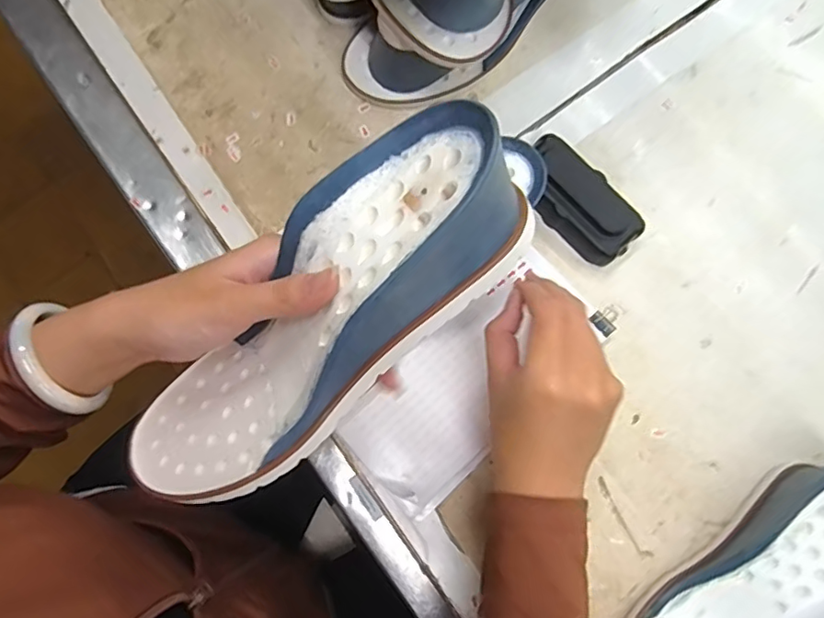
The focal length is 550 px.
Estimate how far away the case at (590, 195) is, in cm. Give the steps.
Endpoints: (535, 141), (638, 237)
Actual size ≈ 11.2 cm
Apparent size = √((638 - 535)² + (237 - 141)²) = 141 px
Distance from the camera = focal length · actual size / apparent size = 550 · 11.2 / 141 = 43.7 cm
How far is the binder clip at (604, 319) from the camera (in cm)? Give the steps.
Endpoints: (596, 309), (615, 330)
Actual size ≈ 2.2 cm
Apparent size = √((615 - 596)² + (330 - 309)²) = 28 px
Distance from the camera = focal length · actual size / apparent size = 550 · 2.2 / 28 = 43.2 cm
